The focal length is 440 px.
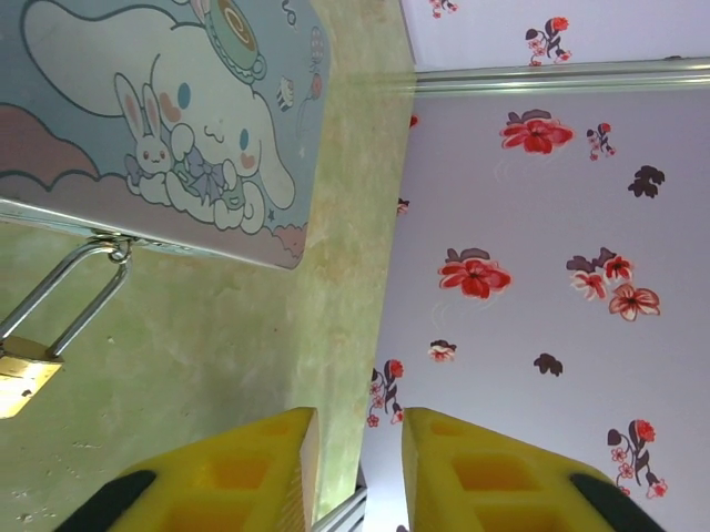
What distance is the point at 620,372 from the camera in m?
0.652

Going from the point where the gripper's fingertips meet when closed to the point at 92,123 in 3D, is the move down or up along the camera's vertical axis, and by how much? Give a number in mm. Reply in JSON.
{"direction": "up", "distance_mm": 65}

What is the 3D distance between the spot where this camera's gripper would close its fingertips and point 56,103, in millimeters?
96

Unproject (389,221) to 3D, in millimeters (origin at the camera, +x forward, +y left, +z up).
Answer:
(701, -56, 72)

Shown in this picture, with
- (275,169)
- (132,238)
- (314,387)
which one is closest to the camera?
(132,238)

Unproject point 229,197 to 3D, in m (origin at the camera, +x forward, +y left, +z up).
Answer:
(0.163, 0.047, 0.025)

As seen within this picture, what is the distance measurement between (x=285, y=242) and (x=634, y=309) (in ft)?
2.152

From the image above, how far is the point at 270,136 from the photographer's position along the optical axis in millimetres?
187

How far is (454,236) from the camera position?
2.520 feet

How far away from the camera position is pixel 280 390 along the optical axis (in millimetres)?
382

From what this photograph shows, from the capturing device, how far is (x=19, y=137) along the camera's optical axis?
91 mm

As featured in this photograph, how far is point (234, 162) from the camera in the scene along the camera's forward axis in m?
0.165

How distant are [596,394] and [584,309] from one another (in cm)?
12.8

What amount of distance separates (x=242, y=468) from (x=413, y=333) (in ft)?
2.270

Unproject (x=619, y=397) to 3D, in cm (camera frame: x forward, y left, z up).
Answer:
(64.5, -39.5, -19.7)

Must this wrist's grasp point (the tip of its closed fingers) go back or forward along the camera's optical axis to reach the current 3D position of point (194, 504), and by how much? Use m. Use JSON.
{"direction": "back", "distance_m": 0.037}

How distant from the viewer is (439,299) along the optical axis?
0.749 m

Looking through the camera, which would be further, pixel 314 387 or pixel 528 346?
pixel 528 346

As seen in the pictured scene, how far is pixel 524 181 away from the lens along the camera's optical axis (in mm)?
757

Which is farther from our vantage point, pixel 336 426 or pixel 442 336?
pixel 442 336

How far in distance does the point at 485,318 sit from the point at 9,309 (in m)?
0.663

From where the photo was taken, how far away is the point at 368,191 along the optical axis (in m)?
0.576

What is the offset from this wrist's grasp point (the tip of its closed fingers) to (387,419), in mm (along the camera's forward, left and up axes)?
(631, -53, -227)

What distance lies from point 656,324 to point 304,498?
2.450 feet

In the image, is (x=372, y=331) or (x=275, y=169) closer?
(x=275, y=169)

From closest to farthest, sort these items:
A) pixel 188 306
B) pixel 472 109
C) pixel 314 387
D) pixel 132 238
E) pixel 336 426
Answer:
pixel 132 238
pixel 188 306
pixel 314 387
pixel 336 426
pixel 472 109

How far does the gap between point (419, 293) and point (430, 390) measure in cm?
16.5
